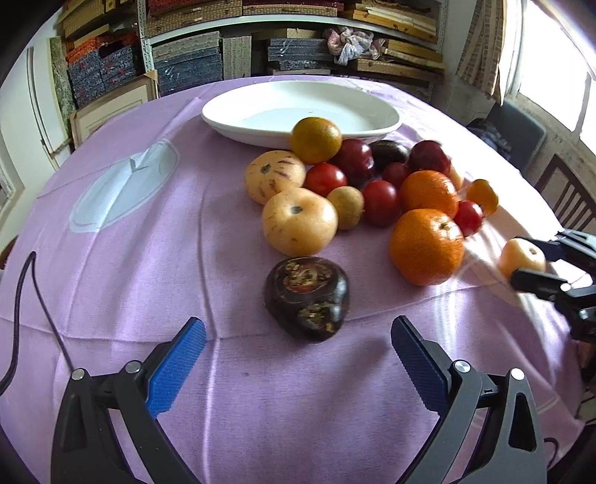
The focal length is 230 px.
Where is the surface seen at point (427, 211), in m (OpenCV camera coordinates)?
(0.076, -0.025, 0.120)

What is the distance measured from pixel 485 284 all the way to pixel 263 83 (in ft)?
1.352

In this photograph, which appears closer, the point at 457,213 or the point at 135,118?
the point at 457,213

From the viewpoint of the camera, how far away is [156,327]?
110mm

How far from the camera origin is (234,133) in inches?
7.53

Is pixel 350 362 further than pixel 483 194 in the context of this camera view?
No

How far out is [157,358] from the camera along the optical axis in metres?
0.070

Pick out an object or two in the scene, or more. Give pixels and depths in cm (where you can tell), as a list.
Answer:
- chair (570, 194)
- dark purple fruit (307, 298): 10.4 cm
- empty white oval plate (298, 108): 29.5 cm
- black cable (18, 298)

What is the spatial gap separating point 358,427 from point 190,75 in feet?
4.976

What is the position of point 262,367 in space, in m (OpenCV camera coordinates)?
(-0.018, 0.057, 0.103)

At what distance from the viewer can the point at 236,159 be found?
21.3 cm

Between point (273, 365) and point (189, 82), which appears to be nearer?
point (273, 365)

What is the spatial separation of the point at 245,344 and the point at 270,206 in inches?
3.08

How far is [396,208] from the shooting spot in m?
0.145

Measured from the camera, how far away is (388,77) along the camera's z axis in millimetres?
1055

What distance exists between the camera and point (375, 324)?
0.118 meters

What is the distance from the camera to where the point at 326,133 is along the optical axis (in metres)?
0.145

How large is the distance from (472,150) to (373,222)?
12.85 inches
